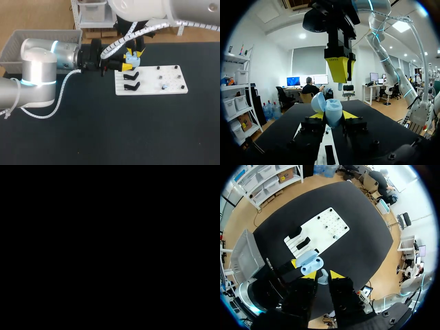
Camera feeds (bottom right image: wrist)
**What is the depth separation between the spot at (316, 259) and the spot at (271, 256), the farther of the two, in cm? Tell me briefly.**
14.7 cm farther.

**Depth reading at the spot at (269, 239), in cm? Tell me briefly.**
Around 29.4 cm.

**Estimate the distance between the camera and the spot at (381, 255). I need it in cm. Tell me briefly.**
About 39.6 cm.

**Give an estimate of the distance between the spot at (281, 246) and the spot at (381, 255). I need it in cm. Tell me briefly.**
~60.9 cm

